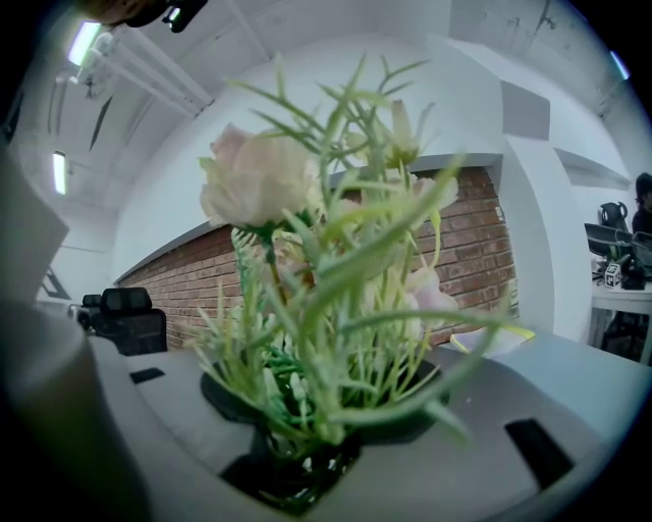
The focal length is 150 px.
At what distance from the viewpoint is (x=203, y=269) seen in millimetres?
793

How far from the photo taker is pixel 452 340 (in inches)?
16.69

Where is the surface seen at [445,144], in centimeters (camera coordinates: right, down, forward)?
(43.4, -39.8, 38.9)

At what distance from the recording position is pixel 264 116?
0.609 m

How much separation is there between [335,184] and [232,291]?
0.700m

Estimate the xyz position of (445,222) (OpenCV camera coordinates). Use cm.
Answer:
(46.8, -12.8, 49.5)

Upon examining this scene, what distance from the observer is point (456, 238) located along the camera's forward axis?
18.84 inches

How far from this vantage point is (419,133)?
41.6cm

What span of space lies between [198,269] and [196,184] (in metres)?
0.523

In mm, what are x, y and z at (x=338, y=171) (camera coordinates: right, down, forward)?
(50, -285, 483)

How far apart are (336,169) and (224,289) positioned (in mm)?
780

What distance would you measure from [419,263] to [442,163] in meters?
0.391

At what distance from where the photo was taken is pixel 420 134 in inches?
16.36

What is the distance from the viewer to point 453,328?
0.447 meters

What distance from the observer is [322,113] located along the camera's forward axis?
20.49 inches

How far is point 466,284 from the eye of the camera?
0.453 metres
